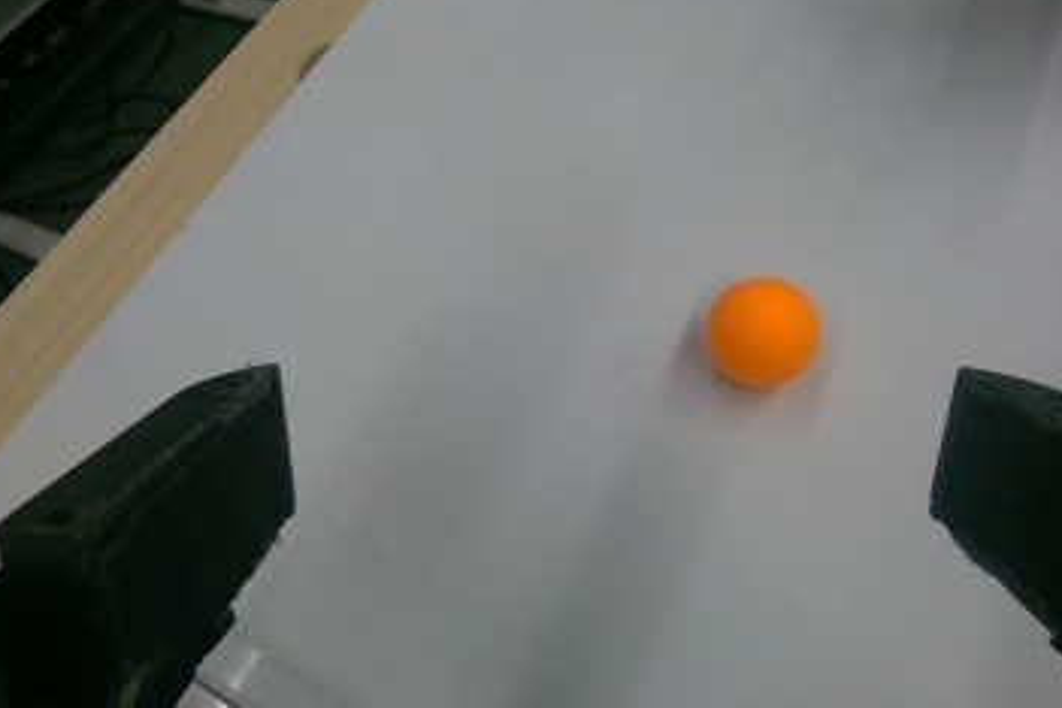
(1) Quick check: width of the ball? A rough figure will do.
Solution: about 41 mm
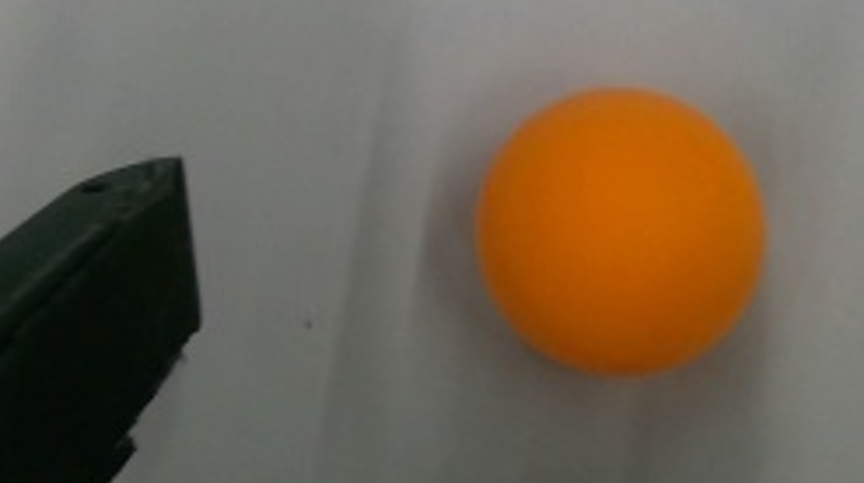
(2) Quick check: width of the orange ball? A rough figure will do.
Solution: about 38 mm
